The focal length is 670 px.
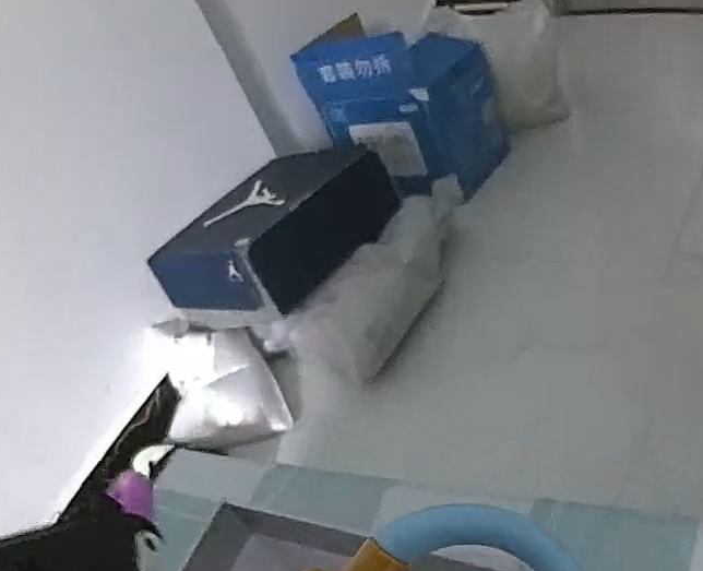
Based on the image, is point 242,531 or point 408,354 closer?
point 242,531

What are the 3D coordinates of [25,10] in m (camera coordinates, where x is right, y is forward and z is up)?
(-0.503, 0.906, 0.460)

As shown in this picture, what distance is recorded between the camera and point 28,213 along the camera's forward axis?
0.948 meters

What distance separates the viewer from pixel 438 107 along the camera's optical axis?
4.100 ft

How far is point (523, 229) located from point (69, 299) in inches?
30.84

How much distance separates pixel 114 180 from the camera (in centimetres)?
105.8

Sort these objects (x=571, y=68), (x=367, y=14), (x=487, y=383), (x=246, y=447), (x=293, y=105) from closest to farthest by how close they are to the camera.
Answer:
(x=487, y=383), (x=246, y=447), (x=293, y=105), (x=367, y=14), (x=571, y=68)

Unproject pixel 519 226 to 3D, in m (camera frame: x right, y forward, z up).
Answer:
(0.301, 1.213, 0.115)

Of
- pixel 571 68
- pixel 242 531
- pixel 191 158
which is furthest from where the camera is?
pixel 571 68

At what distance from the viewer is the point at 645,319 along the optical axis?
3.006ft

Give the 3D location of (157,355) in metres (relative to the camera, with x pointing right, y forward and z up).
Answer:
(-0.333, 1.126, -0.107)

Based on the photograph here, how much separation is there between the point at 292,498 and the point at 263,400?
710mm

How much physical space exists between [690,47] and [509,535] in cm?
197.3

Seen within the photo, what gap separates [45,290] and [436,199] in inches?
28.93

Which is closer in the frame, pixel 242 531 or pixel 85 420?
pixel 242 531

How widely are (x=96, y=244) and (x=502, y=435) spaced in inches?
27.34

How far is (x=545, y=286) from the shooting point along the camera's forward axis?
1054mm

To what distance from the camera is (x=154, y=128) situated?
43.81 inches

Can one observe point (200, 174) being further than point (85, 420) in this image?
Yes

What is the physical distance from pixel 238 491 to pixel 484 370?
0.660 meters

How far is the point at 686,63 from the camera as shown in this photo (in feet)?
5.227

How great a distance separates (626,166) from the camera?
1265mm

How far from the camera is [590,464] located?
0.759 metres
